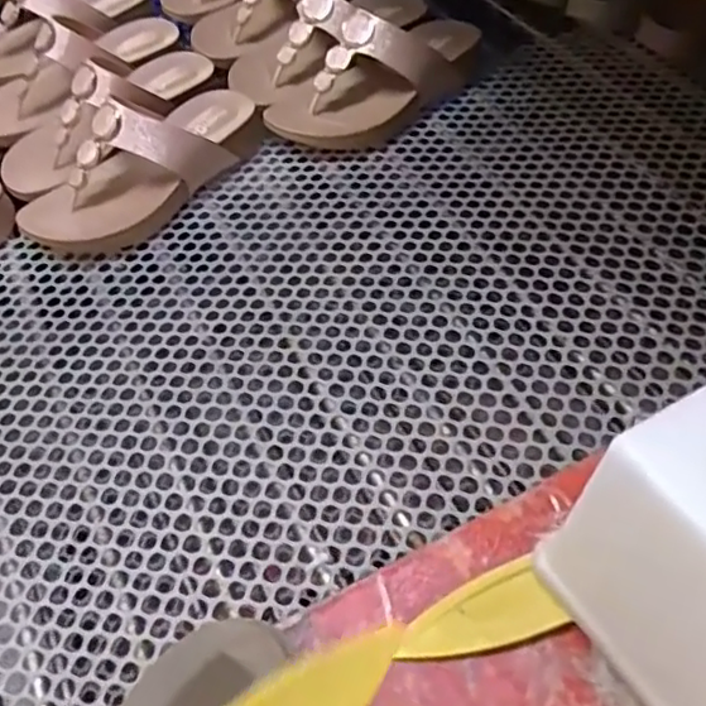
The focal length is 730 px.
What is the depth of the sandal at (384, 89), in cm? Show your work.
Endpoints: (264, 124), (480, 32)
Real span: about 21.8 cm
Apparent span = sqrt((480 - 264)^2 + (124 - 32)^2) = 235 px
Distance from the camera = focal length * real span / apparent span = 730 * 21.8 / 235 = 67.7 cm
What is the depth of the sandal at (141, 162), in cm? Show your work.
Endpoints: (43, 245), (229, 90)
Real span: about 20.9 cm
Apparent span = sqrt((229 - 43)^2 + (245 - 90)^2) = 242 px
Distance from the camera = focal length * real span / apparent span = 730 * 20.9 / 242 = 63.0 cm
